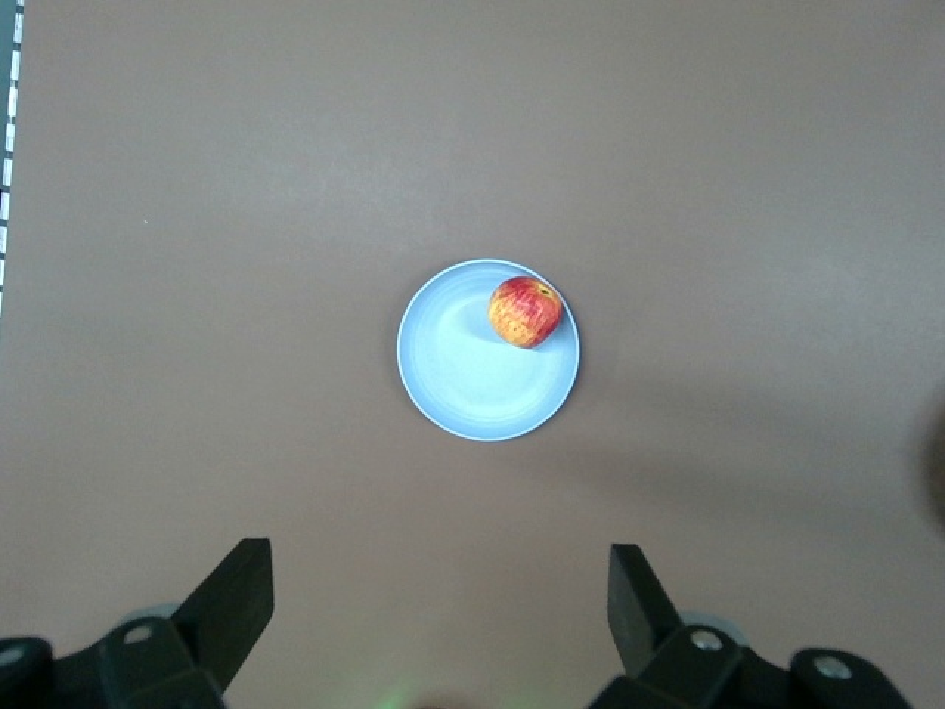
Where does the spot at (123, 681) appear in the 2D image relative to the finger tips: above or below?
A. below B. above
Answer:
A
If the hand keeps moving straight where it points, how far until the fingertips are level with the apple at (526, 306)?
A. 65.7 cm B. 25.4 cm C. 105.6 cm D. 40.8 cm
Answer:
D
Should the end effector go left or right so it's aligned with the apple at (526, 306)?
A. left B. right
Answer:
B
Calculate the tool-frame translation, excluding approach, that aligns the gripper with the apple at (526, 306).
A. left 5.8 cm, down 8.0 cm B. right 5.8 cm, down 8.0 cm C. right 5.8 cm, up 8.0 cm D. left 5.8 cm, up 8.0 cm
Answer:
C
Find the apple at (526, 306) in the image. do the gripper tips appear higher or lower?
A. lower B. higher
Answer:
A
